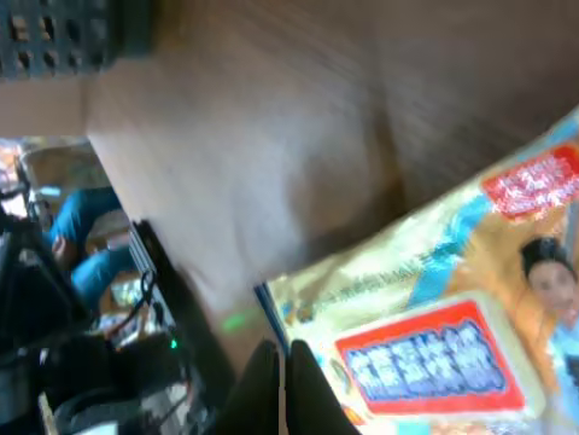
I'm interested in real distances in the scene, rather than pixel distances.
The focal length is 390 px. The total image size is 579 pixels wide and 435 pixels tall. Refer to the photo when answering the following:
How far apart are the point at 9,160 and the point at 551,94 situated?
110.00 inches

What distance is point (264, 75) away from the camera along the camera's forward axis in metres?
0.277

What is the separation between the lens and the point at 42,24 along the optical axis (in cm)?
35.0

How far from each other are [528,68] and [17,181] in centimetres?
261.5

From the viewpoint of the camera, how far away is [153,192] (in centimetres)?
51.6

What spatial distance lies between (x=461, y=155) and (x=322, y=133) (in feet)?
0.297

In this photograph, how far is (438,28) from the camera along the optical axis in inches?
6.74

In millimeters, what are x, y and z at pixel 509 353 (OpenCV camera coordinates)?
(84, 52, 151)

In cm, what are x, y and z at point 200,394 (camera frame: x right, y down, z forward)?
(-9.7, 19.4, 42.7)

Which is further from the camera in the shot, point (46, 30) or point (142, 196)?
point (142, 196)

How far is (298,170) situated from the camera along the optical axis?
0.265 m

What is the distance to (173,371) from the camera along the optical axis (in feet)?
1.380

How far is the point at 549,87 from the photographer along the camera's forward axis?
0.468 ft

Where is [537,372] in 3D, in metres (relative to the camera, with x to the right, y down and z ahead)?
(0.094, 0.059, 0.150)

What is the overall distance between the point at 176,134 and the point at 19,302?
0.241 meters

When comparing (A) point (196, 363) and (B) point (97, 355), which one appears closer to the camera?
(B) point (97, 355)

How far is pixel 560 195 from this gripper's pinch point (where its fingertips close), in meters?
0.106

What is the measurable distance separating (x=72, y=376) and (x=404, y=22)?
0.391m

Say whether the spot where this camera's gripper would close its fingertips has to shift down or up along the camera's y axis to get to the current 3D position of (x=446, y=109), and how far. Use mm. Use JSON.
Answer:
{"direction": "up", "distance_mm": 83}

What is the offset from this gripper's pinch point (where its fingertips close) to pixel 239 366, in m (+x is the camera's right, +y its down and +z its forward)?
(-0.048, 0.117, 0.302)

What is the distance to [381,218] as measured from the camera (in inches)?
8.48

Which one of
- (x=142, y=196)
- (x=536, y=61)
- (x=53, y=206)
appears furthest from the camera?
(x=53, y=206)

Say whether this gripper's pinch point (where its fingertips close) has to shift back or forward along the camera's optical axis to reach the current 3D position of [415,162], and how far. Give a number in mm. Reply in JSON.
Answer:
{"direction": "forward", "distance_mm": 98}

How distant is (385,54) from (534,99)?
0.246 feet

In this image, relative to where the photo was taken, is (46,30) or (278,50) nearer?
(278,50)

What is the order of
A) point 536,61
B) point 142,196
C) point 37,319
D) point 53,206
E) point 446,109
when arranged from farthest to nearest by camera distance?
point 53,206 > point 142,196 > point 37,319 > point 446,109 > point 536,61

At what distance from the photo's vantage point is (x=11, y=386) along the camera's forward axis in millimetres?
299
